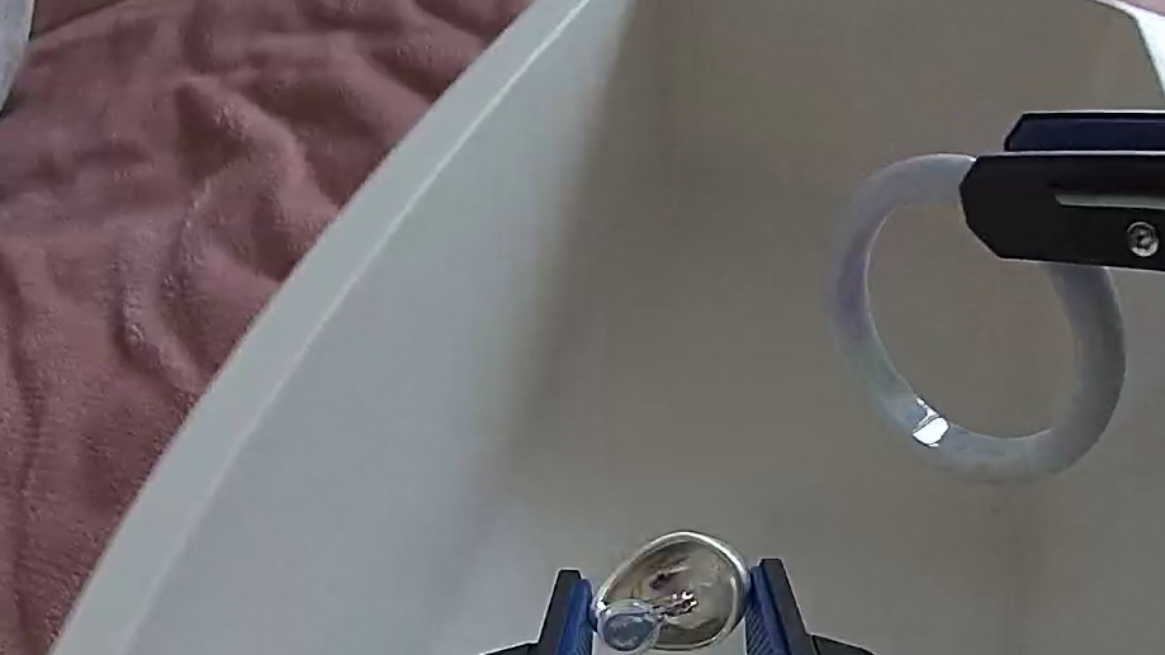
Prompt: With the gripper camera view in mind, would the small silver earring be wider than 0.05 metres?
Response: No

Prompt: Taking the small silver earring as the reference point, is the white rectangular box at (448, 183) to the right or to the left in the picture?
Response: Left

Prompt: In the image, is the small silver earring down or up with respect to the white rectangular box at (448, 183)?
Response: Down

